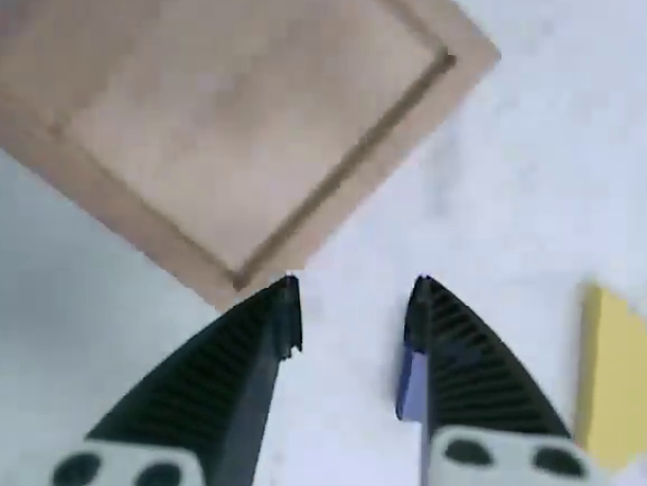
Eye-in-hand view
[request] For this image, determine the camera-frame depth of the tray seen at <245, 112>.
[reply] 15.5 centimeters.
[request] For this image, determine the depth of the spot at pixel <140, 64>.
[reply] 15.0 centimeters.
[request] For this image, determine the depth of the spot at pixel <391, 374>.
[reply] 18.3 centimeters.
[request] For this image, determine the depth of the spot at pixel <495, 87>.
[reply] 15.5 centimeters.
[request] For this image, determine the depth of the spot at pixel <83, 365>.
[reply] 18.0 centimeters.
